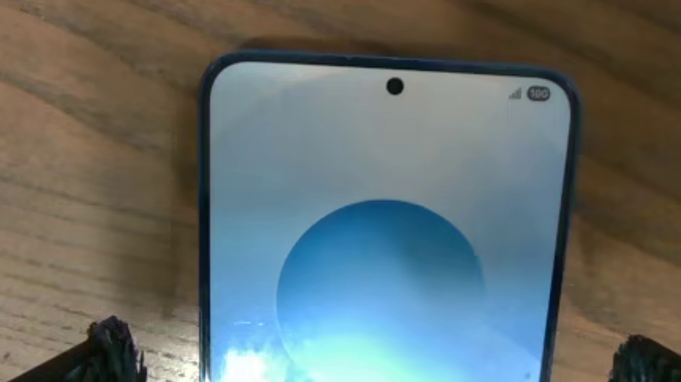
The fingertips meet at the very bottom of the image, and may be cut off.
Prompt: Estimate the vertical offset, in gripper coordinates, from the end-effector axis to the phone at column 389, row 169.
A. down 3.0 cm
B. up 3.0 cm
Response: B.

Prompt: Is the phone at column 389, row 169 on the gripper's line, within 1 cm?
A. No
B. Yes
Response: A.

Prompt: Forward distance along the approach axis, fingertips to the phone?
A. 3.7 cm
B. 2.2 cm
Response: B.

